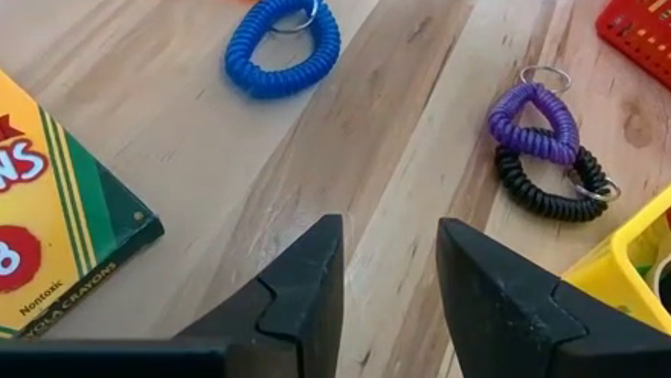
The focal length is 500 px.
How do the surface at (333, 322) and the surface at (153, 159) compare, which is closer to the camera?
surface at (333, 322)
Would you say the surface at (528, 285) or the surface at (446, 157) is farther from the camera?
surface at (446, 157)
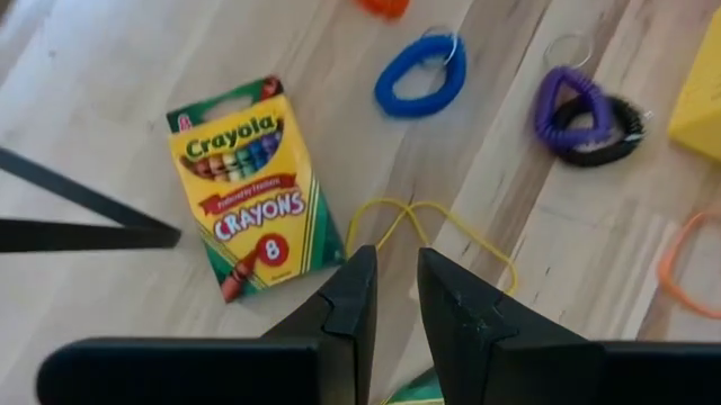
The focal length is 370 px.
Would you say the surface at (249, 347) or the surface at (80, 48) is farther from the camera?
surface at (80, 48)
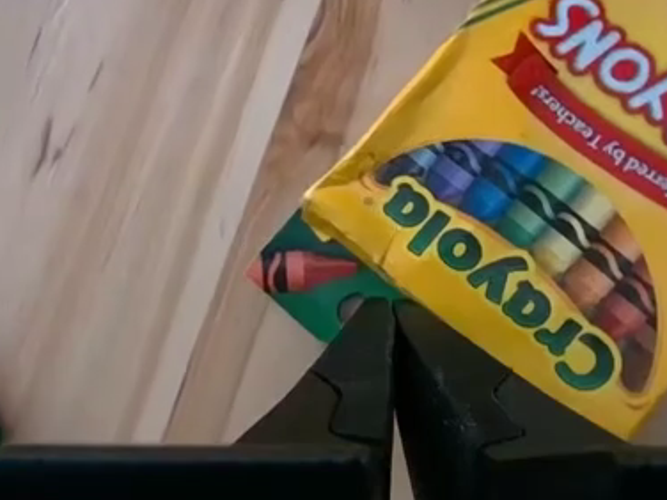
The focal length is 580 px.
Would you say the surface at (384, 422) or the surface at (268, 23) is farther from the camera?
surface at (268, 23)
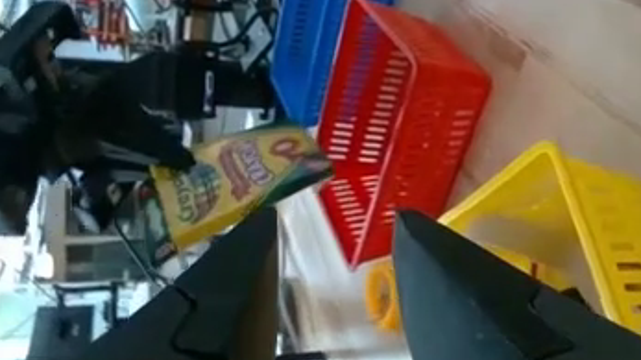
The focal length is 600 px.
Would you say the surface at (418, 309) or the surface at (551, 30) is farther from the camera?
surface at (551, 30)
